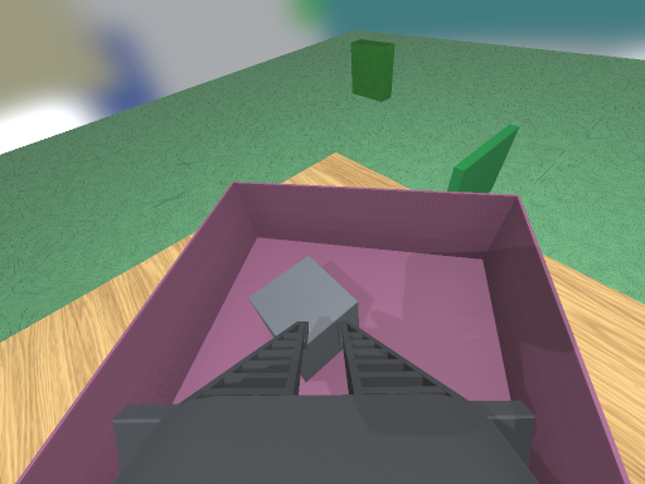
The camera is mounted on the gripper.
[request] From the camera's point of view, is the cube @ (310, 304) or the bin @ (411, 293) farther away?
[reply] the bin
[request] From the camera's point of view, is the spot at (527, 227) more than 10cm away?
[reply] yes
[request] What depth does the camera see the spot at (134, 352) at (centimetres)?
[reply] 16.7cm
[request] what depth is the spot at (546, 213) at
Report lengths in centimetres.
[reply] 152.8cm
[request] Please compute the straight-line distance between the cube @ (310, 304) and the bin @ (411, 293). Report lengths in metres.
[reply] 0.107m
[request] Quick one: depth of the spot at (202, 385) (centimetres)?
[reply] 21.0cm
